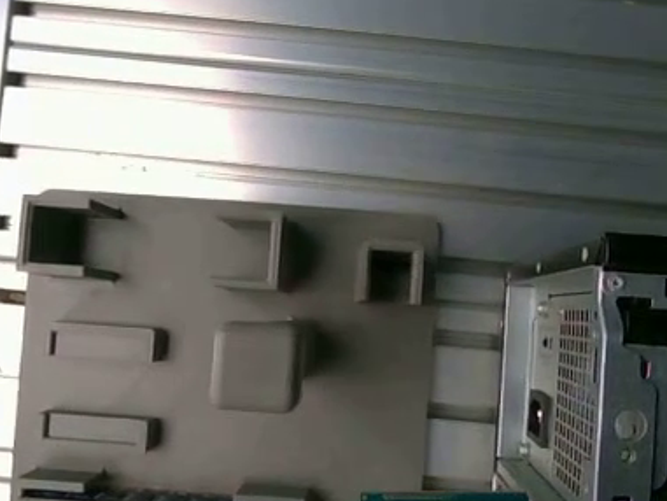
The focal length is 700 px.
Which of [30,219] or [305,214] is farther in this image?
[305,214]

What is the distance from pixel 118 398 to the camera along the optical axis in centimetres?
37.3

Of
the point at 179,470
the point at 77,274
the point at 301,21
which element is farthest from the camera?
the point at 301,21

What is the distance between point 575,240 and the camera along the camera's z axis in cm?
36.7

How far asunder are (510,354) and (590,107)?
0.467 ft

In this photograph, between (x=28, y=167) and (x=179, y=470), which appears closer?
(x=179, y=470)

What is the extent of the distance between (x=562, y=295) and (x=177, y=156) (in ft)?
0.718

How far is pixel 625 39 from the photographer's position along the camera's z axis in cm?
37.5

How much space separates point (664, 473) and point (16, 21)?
395mm

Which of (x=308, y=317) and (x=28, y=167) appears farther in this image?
(x=28, y=167)

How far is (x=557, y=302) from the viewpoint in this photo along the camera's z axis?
309mm

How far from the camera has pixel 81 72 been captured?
400 mm

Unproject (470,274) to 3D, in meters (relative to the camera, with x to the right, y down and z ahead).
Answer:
(0.074, 0.013, 0.372)

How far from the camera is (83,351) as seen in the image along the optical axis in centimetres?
36.9

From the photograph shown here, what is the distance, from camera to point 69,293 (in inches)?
14.99

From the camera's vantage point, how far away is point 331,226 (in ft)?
1.229

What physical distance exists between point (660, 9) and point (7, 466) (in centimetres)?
43.7

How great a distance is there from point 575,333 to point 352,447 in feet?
0.464

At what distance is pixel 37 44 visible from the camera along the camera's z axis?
405 millimetres

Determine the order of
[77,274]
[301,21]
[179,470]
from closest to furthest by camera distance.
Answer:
[77,274] → [179,470] → [301,21]

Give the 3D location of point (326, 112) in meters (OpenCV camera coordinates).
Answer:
(-0.003, -0.075, 0.387)

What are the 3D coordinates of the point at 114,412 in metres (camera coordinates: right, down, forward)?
(-0.115, 0.086, 0.372)

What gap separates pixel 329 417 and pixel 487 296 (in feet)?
0.349
